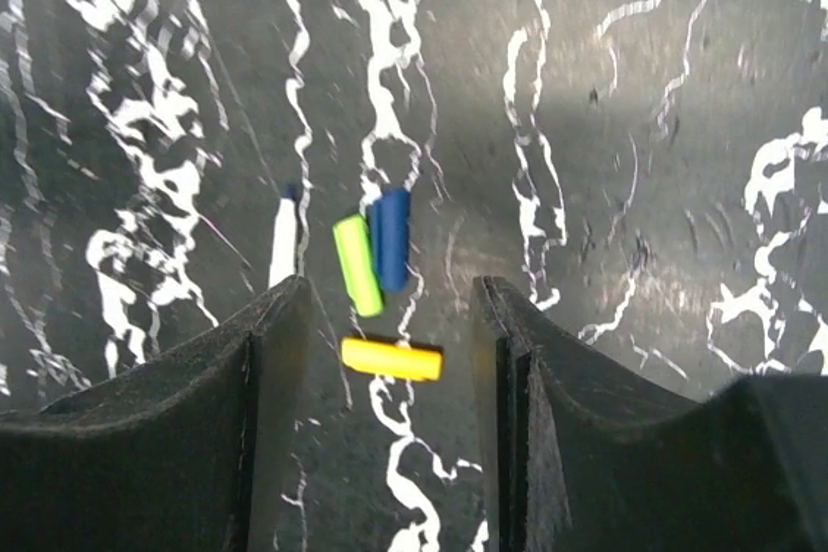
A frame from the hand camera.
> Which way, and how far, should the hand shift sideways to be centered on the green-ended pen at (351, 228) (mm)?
left 20 millimeters
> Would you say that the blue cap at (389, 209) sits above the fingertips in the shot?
yes
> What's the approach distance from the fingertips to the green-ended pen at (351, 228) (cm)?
8.3 centimeters
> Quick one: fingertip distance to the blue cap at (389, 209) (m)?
0.111 meters
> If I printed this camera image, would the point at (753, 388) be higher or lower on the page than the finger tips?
lower
